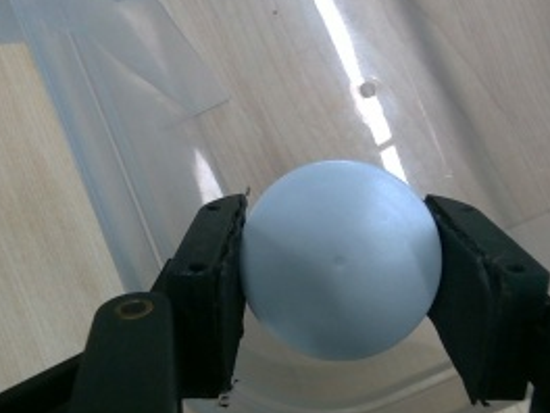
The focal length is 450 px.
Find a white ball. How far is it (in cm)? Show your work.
Position in the image: (340, 249)
Endpoints: (242, 260), (440, 260)
Apparent span = 440 - 242 = 198 px
Actual span ≈ 3.7 cm
Distance = focal length × actual span / apparent span = 450 × 3.7 / 198 = 8.4 cm
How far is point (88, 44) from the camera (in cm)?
18.4
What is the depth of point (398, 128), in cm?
17.9
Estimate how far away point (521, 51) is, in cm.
17.7
